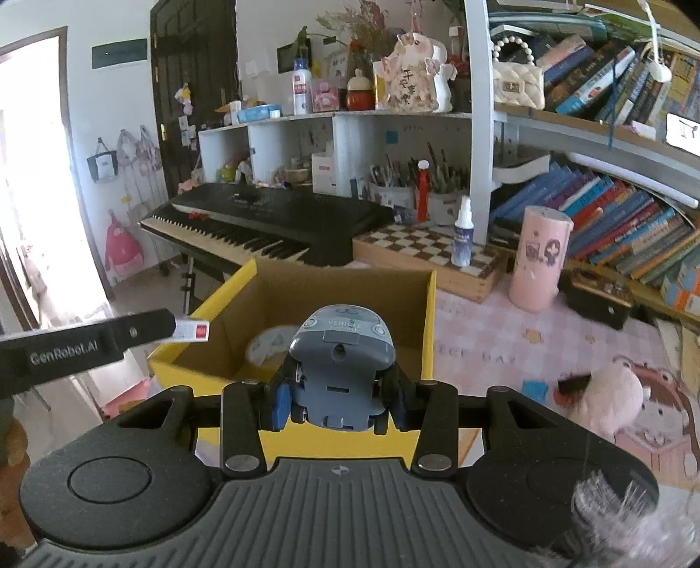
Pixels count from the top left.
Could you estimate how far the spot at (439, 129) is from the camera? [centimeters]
84.1
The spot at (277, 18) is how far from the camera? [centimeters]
98.0
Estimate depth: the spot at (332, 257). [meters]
0.660
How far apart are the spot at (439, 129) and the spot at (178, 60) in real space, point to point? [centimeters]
179.8
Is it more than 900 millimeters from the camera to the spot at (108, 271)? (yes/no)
Yes.
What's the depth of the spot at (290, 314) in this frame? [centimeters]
45.2
